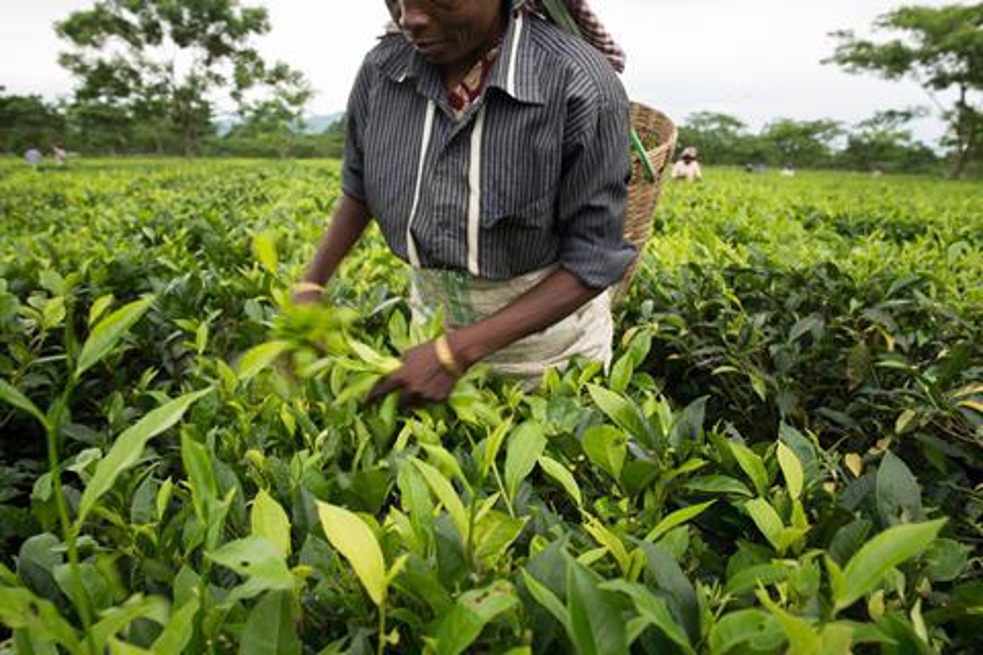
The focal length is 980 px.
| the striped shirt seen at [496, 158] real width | 44 centimeters |
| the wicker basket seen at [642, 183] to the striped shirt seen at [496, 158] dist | 43 centimeters |
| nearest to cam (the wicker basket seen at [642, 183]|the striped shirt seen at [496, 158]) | The striped shirt |
